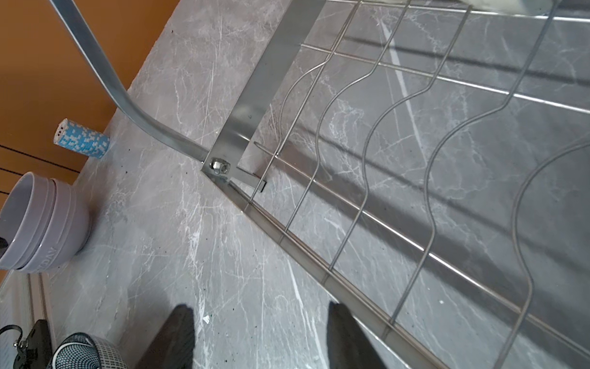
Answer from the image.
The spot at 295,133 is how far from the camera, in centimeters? Estimated at 29.0 cm.
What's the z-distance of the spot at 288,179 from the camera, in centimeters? About 28.0 cm from the camera.
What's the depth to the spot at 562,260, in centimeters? 17.8 cm.
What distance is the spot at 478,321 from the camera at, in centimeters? Its depth is about 18.9 cm.
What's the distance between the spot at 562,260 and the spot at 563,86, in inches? Just about 3.5 in.
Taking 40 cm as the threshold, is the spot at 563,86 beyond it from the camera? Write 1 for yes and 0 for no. 0
